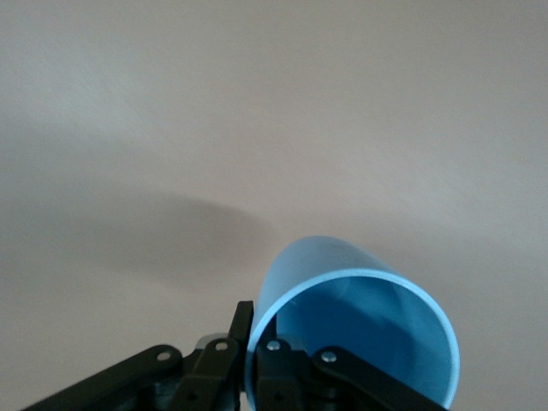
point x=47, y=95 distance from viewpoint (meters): 0.273
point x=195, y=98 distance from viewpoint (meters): 0.283
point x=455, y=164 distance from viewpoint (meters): 0.308
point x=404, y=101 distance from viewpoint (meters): 0.297
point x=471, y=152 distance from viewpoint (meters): 0.308
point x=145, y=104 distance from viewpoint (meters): 0.280
